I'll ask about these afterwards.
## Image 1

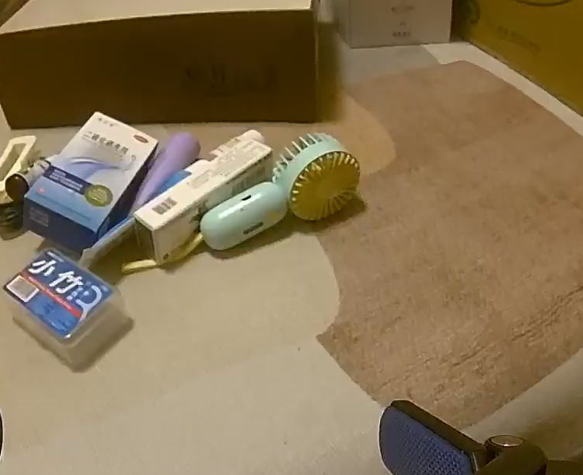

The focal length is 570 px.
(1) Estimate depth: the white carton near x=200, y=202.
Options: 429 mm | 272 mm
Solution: 429 mm
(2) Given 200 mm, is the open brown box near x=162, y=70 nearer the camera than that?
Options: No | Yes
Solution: No
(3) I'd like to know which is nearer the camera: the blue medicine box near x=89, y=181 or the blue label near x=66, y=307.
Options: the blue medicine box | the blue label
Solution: the blue label
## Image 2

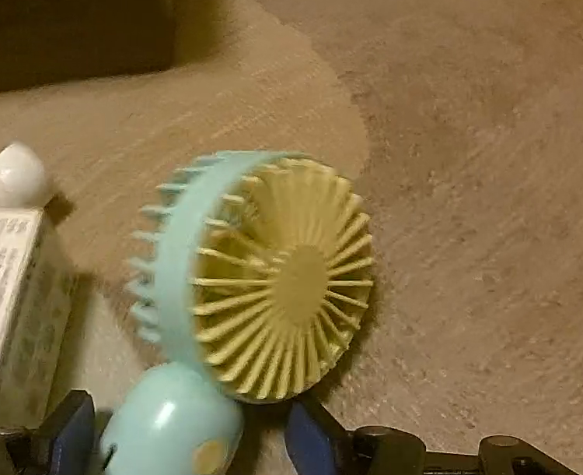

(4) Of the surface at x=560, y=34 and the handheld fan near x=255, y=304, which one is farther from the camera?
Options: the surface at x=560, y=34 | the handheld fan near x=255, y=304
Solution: the surface at x=560, y=34
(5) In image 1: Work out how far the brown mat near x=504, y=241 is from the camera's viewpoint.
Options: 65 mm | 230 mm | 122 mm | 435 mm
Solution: 435 mm
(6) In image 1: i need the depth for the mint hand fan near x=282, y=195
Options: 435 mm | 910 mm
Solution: 435 mm
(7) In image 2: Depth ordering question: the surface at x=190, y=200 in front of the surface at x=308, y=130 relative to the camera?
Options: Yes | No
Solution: Yes
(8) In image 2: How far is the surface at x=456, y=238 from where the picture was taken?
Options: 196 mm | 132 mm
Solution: 196 mm
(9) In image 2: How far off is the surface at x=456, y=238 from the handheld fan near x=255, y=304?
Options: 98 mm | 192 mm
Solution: 98 mm
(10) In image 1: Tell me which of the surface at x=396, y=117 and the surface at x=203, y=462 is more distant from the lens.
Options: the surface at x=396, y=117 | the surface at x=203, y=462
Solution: the surface at x=396, y=117
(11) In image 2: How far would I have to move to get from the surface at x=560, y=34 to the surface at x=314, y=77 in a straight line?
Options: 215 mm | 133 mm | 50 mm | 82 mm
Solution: 133 mm
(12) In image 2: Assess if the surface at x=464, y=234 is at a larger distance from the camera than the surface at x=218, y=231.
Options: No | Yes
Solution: Yes
